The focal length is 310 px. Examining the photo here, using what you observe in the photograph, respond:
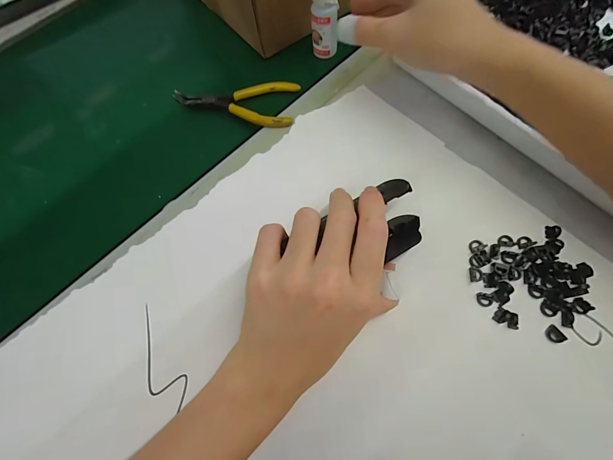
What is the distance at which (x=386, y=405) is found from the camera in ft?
0.628

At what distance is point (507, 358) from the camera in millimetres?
198

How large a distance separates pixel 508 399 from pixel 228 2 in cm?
40.2

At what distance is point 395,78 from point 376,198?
0.522ft

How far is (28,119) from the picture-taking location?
1.006 feet

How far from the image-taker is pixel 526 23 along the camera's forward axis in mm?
279

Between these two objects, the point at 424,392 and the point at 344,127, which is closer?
the point at 424,392

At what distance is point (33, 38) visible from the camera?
341 mm

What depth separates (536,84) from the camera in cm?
18.2

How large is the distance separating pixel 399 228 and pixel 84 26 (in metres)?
0.414

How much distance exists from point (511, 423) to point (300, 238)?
17.0cm

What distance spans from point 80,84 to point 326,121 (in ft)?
0.871

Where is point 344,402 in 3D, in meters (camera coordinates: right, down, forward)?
(0.023, 0.105, 0.189)

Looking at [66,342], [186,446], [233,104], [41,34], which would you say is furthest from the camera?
[41,34]

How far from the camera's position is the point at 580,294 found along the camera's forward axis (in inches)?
8.03

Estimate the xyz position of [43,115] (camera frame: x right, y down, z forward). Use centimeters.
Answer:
(-26.2, -11.4, 30.8)

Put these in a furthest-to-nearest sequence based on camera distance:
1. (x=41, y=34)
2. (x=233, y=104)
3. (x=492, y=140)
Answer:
1. (x=41, y=34)
2. (x=233, y=104)
3. (x=492, y=140)

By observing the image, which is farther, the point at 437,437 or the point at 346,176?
the point at 346,176

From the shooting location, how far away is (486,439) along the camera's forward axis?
0.603 feet

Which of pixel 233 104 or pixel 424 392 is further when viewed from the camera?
pixel 233 104

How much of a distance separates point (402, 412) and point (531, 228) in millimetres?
161

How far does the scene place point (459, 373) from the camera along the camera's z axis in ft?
0.652

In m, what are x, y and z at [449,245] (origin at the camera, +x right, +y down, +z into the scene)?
(0.105, 0.011, 0.227)
